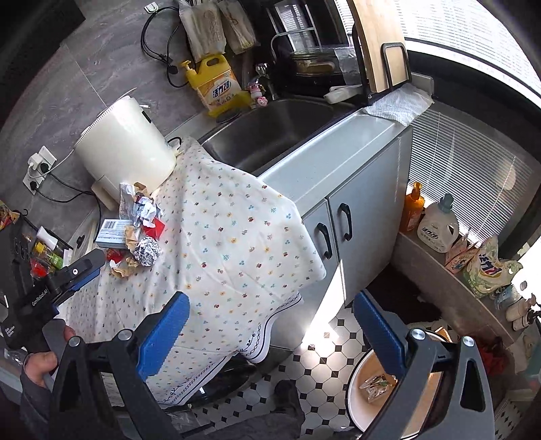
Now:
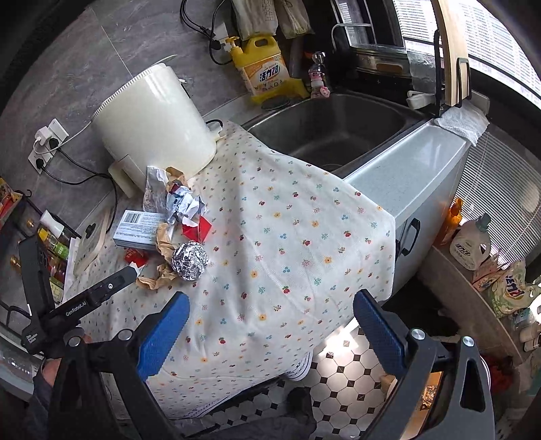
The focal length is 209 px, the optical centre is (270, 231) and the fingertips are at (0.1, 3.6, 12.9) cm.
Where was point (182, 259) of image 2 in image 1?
[139, 249]
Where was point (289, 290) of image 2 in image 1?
[206, 265]
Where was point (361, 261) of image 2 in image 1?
[264, 240]
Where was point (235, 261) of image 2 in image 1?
[175, 248]
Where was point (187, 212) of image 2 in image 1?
[147, 216]
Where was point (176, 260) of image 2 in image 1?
[136, 251]
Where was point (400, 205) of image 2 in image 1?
[303, 191]
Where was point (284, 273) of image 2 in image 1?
[203, 253]
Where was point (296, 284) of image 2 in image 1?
[211, 260]
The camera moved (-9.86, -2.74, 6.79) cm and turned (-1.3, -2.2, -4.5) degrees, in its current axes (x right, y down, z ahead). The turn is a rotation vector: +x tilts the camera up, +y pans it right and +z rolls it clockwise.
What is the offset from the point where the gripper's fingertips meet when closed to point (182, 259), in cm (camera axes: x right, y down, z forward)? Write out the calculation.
Same point in image 1: (139, 249)
Lens distortion: too large to triangulate
Depth by eye ~ 23.1 cm
Right of the camera ~ -10.5 cm
Down from the camera ~ 3.3 cm
Offset = (right, down, depth) - fingertips = (-10.5, 3.3, 23.1) - (0.1, 3.6, 12.9) = (-10.6, -0.3, 10.2) cm
Would closing now pinch that exact spot? no
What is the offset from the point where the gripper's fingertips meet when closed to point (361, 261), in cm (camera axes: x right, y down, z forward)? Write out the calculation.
Same point in image 1: (264, 240)
Lens distortion: too large to triangulate
Depth by eye ~ 21.3 cm
Right of the camera ~ 10.1 cm
Down from the camera ~ 3.3 cm
Offset = (right, down, depth) - fingertips = (10.1, 3.3, 21.3) - (0.1, 3.6, 12.9) = (10.0, -0.3, 8.4) cm
Would closing now pinch that exact spot? no
